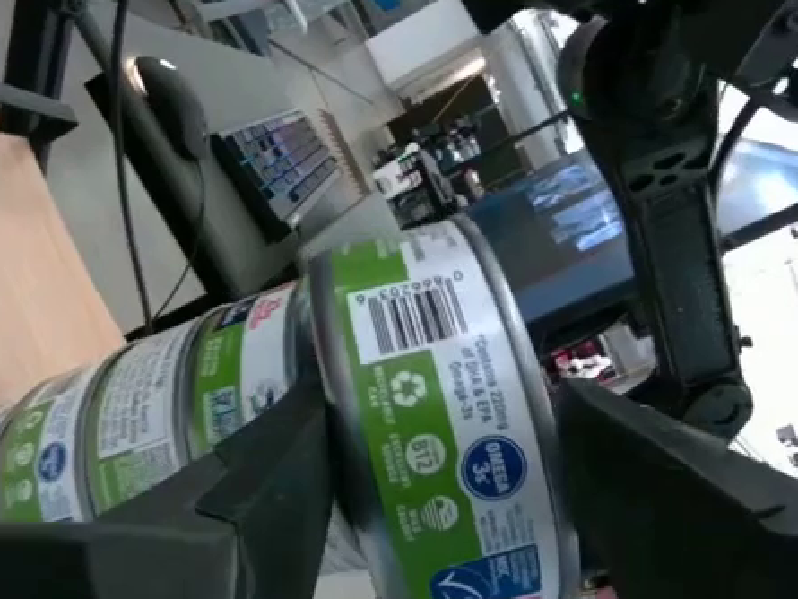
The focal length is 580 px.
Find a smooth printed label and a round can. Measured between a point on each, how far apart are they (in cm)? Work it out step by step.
Smooth printed label: at (135, 461), depth ≈ 13.9 cm
Round can: at (445, 442), depth ≈ 9.5 cm
Offset across the image ≈ 7.3 cm
Depth offset = 13.9 - 9.5 = 4.4 cm
Total distance = √(offset across the image² + depth offset²) = √(7.3² + 4.4²) = 8.5 cm
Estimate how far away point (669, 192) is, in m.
0.285
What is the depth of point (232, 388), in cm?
13.5
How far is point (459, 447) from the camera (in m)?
0.095
